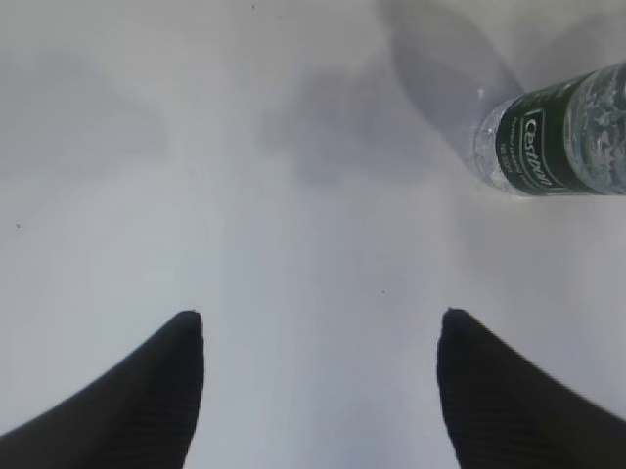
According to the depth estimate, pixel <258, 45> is 268 mm from the camera.
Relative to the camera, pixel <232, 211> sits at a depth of 268 mm.
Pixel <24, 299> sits 249 mm from the camera.
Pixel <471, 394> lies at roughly 99 mm from the camera.
